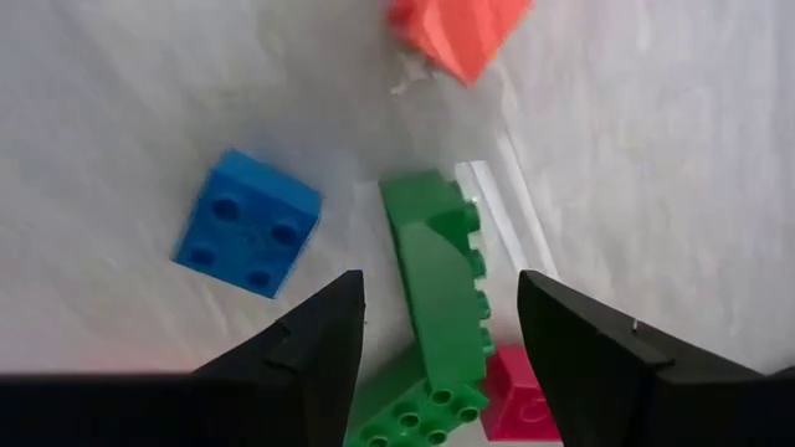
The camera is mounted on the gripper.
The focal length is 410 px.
Counting pixel rows from the top of the image, which of the long green block at column 434, row 292 or the red block at column 512, row 396 has the higher row index?
=> the red block
Starting at the long green block at column 434, row 292 in the picture, which direction, right or left, leads horizontally to the small blue block at column 246, row 222?
=> left
If the photo were a map with north at the top, would the small blue block at column 246, row 222 be south of the red block at column 512, row 396?
=> no
Turn the image a quarter turn counterclockwise. Which of the long green block at column 434, row 292 or the orange-red block at column 454, row 30 would then be further left?
=> the orange-red block
Someone ordered these by distance from the lens, farthest first: the orange-red block at column 454, row 30, then the red block at column 512, row 396. Is that wrong or correct?
=> wrong
If you stood opposite the camera facing the lens, which side is the small blue block at column 246, row 222 on, left or right?
=> right
